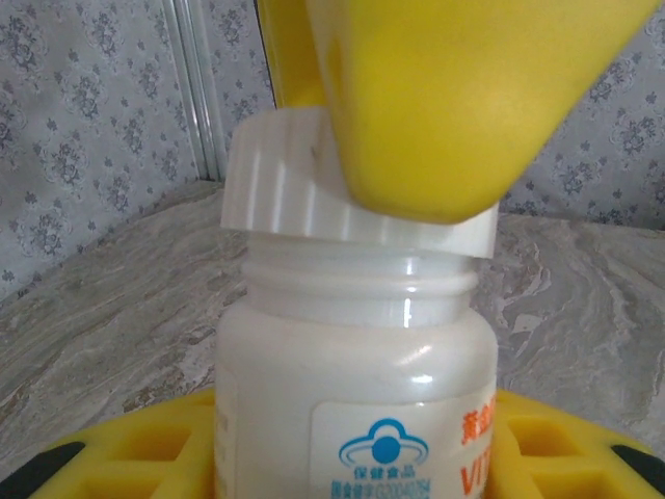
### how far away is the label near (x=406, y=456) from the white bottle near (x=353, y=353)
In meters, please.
roughly 0.015 m

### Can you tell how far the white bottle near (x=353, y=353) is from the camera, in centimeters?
roughly 5.2 cm

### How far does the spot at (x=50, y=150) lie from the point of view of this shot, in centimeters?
roughly 46.2 cm

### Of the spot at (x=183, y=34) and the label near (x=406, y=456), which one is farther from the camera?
the spot at (x=183, y=34)

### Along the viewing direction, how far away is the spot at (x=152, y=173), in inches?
roughly 24.5 in

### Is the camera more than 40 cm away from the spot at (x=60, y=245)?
yes

